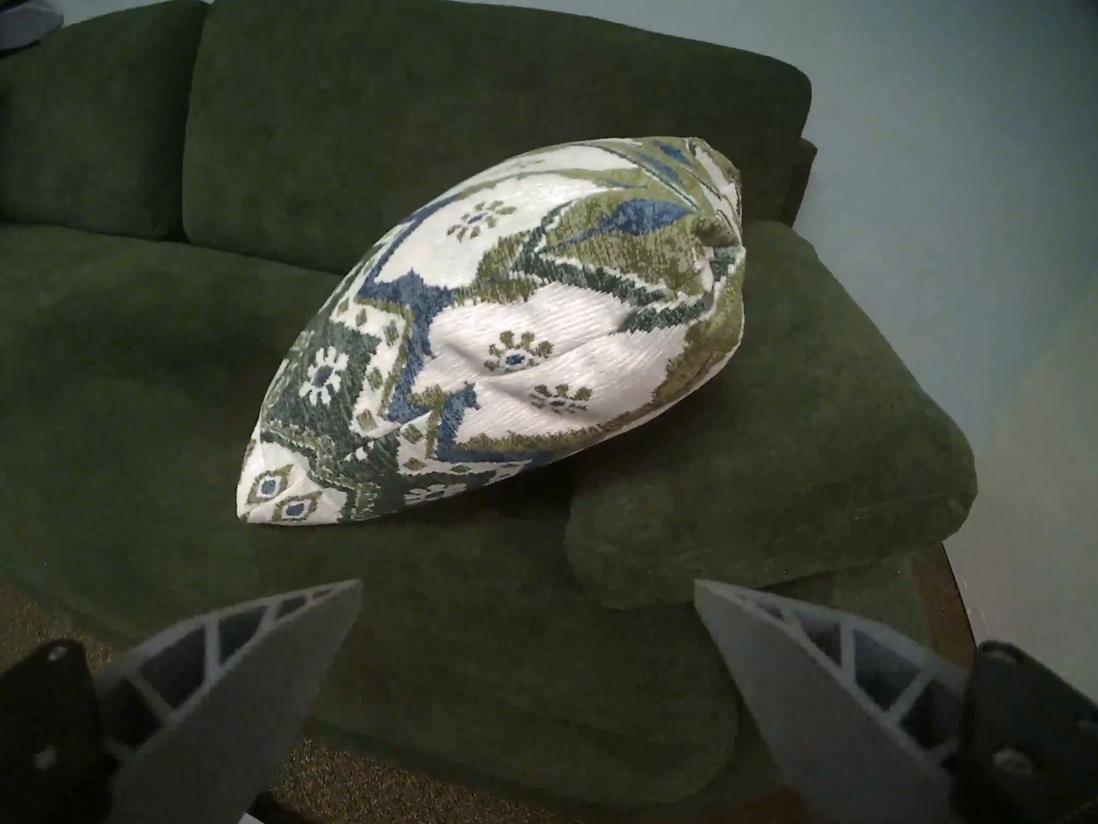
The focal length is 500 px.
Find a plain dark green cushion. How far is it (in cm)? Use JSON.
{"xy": [813, 459], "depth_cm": 29.9}
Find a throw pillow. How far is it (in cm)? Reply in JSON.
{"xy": [549, 304], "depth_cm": 23.4}
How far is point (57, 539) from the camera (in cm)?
41.2
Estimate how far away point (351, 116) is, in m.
0.69
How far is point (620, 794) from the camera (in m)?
0.43
